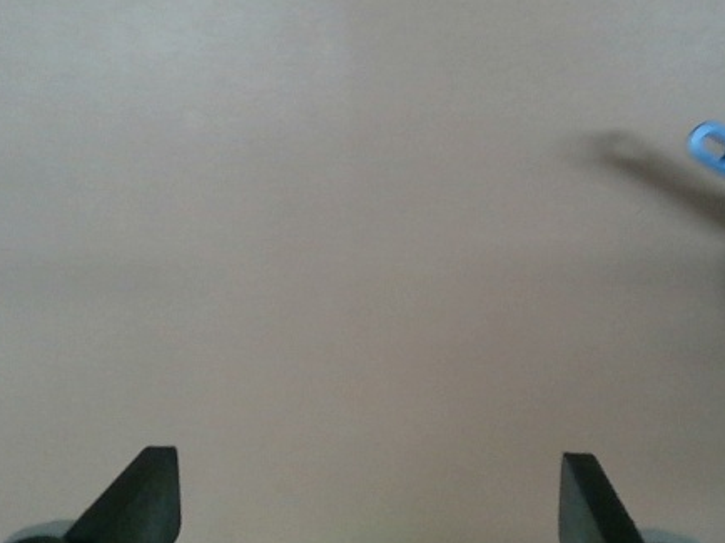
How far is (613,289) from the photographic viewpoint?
1.931ft

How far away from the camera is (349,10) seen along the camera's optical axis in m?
0.544

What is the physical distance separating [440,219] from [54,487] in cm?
49.6

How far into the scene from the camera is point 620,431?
628 millimetres

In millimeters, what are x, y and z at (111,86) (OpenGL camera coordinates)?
(-222, 165, -584)

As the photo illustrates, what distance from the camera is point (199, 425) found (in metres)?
0.673

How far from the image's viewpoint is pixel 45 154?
609mm

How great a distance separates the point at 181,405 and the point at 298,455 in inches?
5.03

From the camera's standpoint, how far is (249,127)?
581mm

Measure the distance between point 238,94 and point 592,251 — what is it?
349mm

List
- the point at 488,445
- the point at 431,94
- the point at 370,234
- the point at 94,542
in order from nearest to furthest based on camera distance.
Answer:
1. the point at 94,542
2. the point at 431,94
3. the point at 370,234
4. the point at 488,445

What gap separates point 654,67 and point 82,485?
2.283 feet

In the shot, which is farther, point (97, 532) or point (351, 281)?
point (351, 281)

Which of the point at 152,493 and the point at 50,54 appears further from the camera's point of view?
the point at 50,54

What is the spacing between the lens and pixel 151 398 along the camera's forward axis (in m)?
0.670

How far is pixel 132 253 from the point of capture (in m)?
0.627

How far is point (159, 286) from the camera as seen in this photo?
63.4 centimetres

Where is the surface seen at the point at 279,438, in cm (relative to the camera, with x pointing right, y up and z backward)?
(-8.2, -16.8, -66.9)

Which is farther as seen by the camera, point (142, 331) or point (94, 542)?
point (142, 331)

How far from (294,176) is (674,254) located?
354 mm

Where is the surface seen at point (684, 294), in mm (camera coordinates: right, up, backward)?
(300, -22, -583)

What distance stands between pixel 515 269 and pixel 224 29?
1.099ft

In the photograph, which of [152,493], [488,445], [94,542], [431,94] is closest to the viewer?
[94,542]
